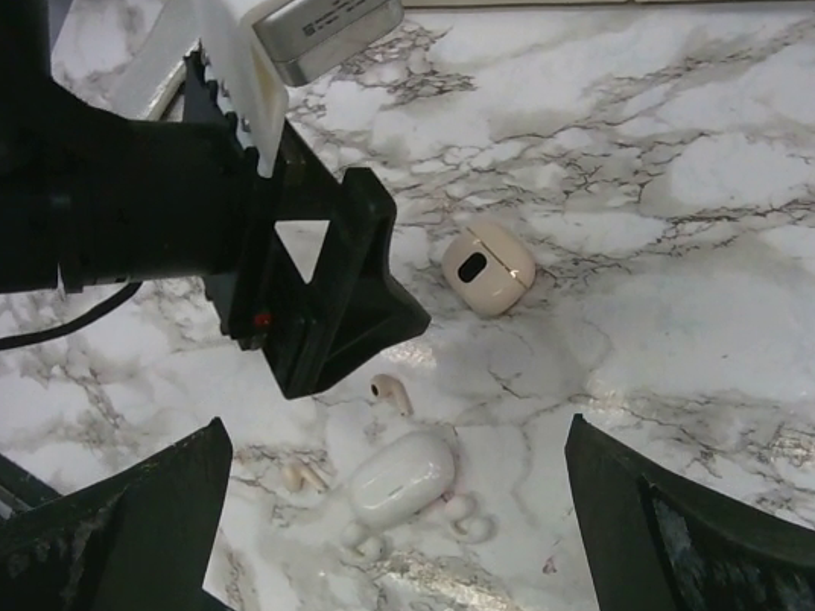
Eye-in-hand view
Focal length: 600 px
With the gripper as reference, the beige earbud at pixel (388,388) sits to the left.
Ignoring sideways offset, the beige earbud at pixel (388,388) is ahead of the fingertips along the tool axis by 13.9cm.
